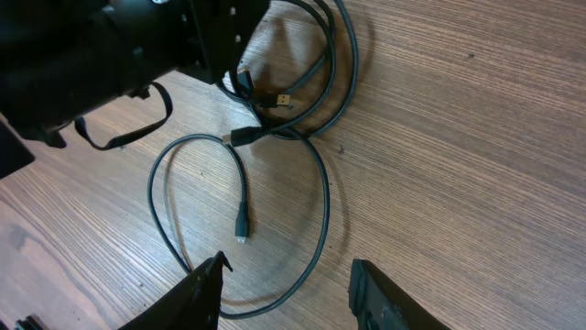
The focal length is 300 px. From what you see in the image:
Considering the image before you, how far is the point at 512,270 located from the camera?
0.807 ft

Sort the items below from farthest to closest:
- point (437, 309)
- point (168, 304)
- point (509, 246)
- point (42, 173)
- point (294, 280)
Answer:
point (42, 173)
point (294, 280)
point (437, 309)
point (509, 246)
point (168, 304)

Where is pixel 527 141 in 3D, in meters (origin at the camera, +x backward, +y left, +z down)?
(-0.241, -0.195, -0.019)

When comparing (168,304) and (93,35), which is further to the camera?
(93,35)

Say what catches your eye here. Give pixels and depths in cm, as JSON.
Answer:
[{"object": "gold-tipped plug", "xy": [286, 98], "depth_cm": 31.6}, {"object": "small plug", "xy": [242, 225], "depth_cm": 33.3}]

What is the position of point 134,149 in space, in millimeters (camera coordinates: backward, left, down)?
(-400, 211, -19)

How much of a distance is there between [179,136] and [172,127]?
0.048ft

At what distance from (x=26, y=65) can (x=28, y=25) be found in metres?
0.022

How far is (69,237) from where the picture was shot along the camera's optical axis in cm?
45.3

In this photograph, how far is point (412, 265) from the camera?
0.901ft

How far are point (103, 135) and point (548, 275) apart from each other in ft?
1.730

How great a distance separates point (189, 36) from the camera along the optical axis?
0.204m

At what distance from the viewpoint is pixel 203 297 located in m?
0.075

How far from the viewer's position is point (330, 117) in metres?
0.301

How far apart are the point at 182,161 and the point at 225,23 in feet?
0.669

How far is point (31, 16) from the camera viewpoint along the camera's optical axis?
0.141 metres

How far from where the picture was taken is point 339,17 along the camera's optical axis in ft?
0.977

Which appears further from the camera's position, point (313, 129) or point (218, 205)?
point (218, 205)
